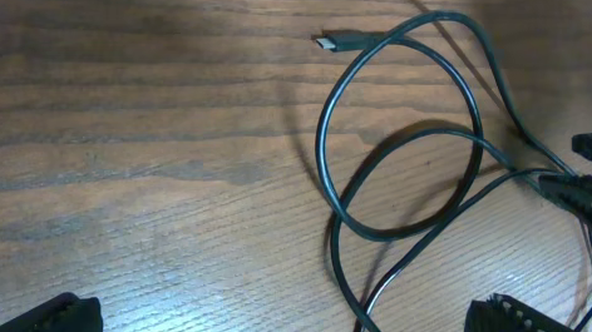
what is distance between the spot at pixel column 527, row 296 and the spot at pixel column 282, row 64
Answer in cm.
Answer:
25.1 centimeters
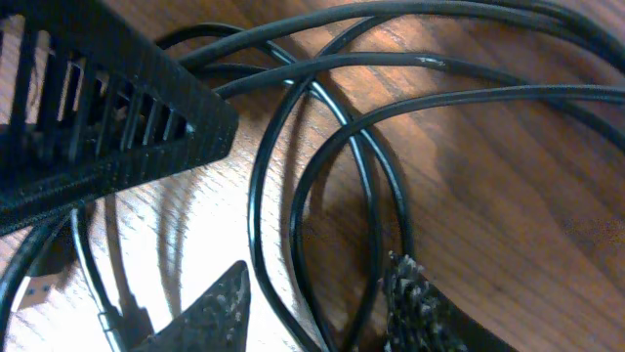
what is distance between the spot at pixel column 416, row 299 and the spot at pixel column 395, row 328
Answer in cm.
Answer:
2.2 centimeters
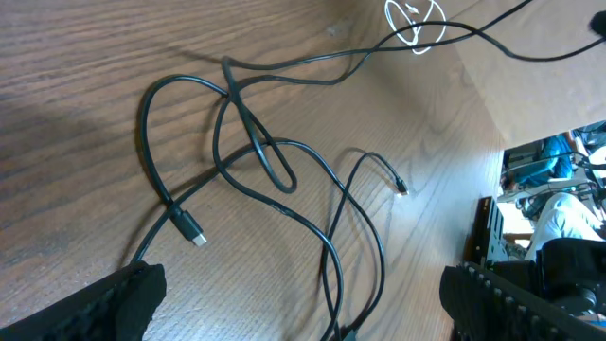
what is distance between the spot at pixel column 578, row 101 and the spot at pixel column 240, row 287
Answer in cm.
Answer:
92.7 centimeters
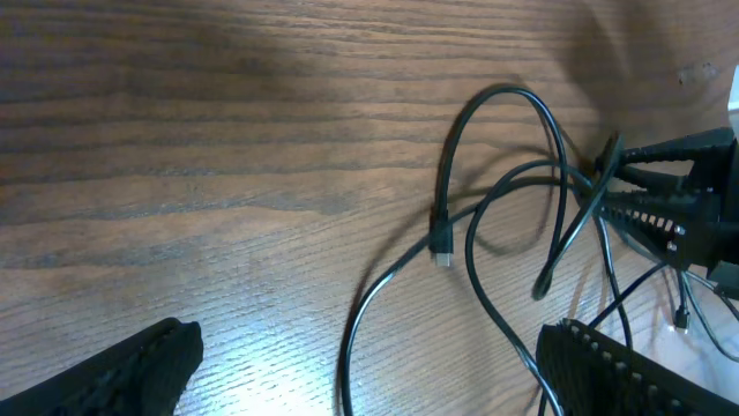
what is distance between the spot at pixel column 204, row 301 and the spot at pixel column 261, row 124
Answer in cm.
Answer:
8.4 centimeters
